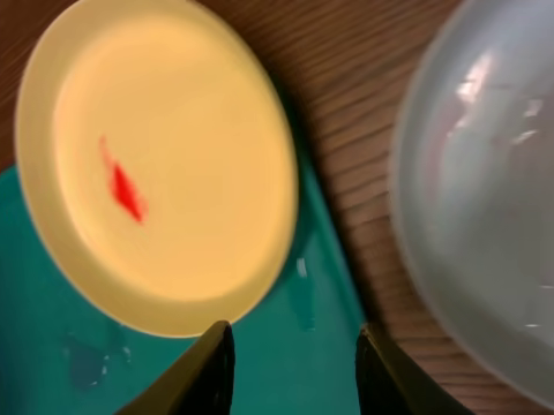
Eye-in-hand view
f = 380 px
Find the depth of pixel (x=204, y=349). roughly 7.7 centimeters
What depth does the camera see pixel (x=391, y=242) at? roughly 18.2 centimeters
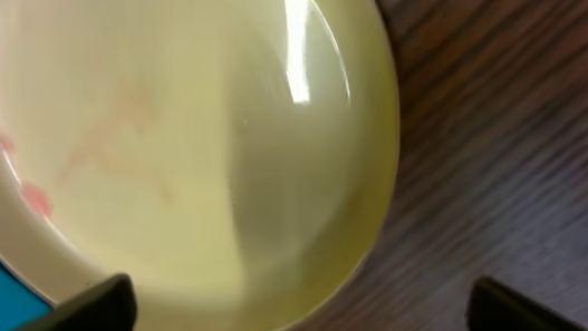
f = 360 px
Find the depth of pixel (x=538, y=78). roughly 12.1 centimeters
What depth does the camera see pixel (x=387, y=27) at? roughly 12.6 centimeters
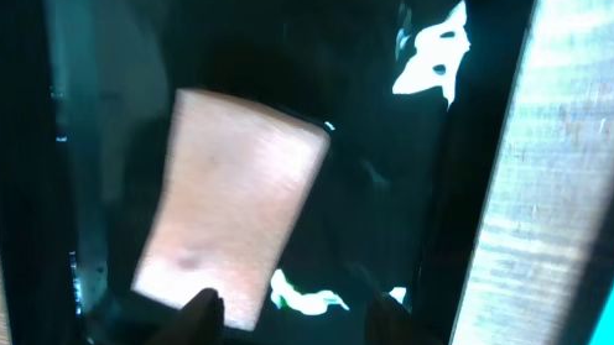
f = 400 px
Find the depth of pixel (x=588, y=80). roughly 15.5 centimeters
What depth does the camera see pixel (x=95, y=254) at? roughly 20.7 centimeters
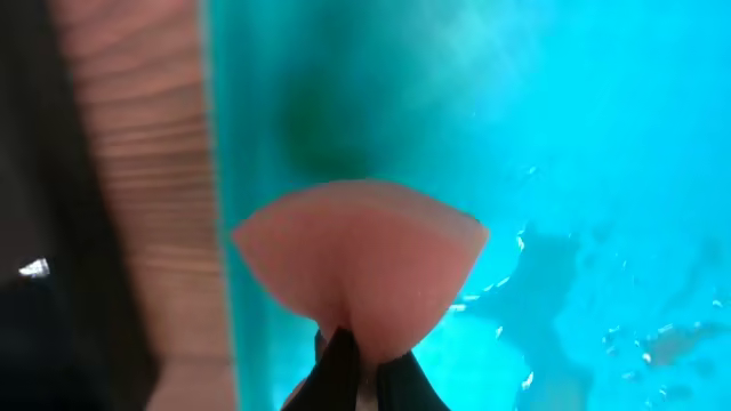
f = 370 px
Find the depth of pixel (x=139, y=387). roughly 20.5 centimeters
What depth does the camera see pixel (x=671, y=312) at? roughly 19.6 centimeters
